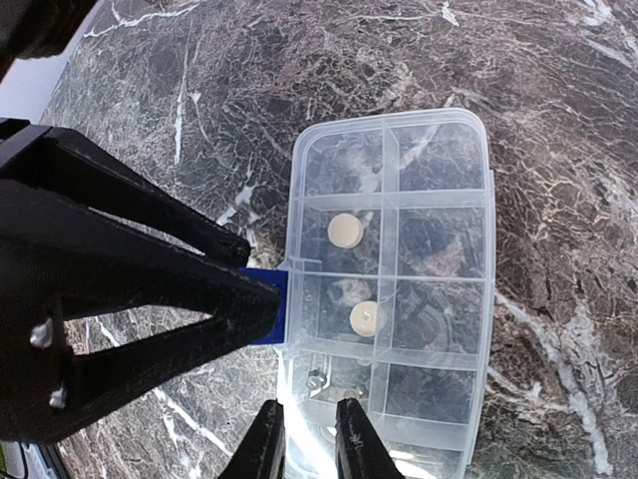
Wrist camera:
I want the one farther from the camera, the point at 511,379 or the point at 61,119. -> The point at 61,119.
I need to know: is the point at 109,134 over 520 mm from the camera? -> No.
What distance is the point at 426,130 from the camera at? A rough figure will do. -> 116 mm.
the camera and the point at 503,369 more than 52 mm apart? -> Yes.
